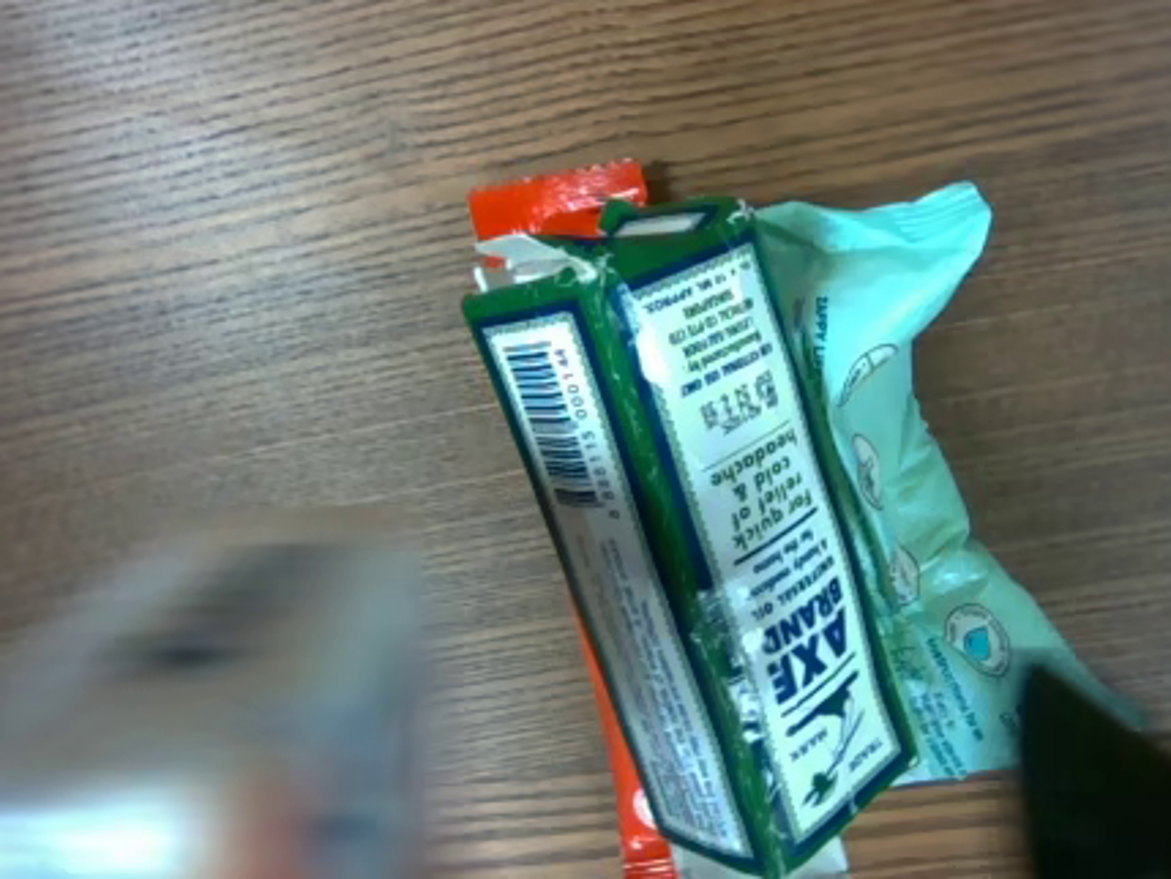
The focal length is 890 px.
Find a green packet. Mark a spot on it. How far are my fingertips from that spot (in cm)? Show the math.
Where the fingertips would meet: pixel (630, 703), depth ≈ 9.5 cm
Green packet: pixel (689, 479), depth ≈ 11.6 cm
Ahead = object depth - fingertip depth = 11.6 - 9.5 = 2.1 cm
Right of the fingertips ≈ 0.7 cm
Down from the fingertips ≈ -2.2 cm
Total distance = √(ahead² + right² + down²) = √(2.1² + 0.7² + (-2.2)²) = 3.1 cm
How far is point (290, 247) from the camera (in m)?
0.178
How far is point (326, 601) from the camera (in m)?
0.193
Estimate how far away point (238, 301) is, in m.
0.181
